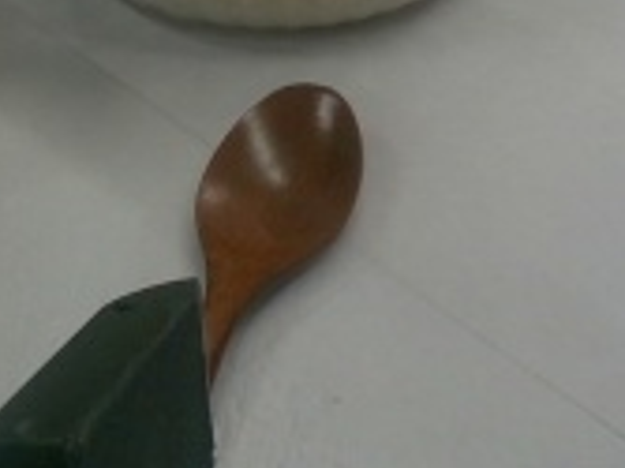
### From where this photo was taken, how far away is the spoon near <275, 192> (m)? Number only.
0.218

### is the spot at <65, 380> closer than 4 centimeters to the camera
no

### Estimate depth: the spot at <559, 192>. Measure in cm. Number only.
23.3

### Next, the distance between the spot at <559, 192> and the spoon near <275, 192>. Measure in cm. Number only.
8.3

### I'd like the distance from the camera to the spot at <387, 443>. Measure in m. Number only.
0.179

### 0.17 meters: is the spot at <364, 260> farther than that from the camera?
yes

